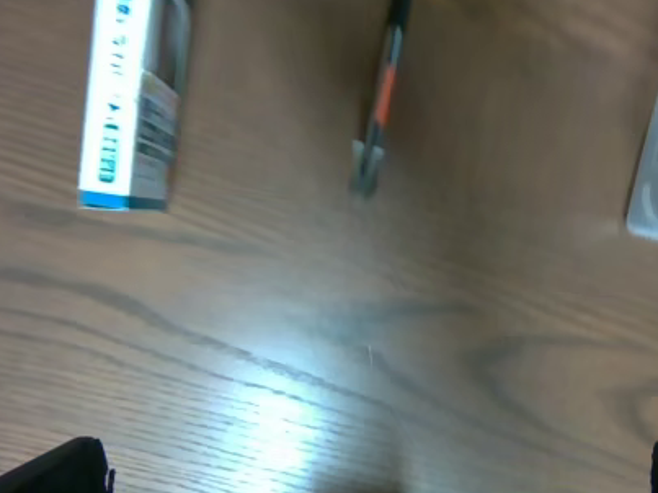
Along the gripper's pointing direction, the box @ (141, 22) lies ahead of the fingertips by 20.6 centimetres.
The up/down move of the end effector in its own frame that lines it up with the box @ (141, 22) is 7.0 centimetres up.
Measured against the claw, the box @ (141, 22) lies left.
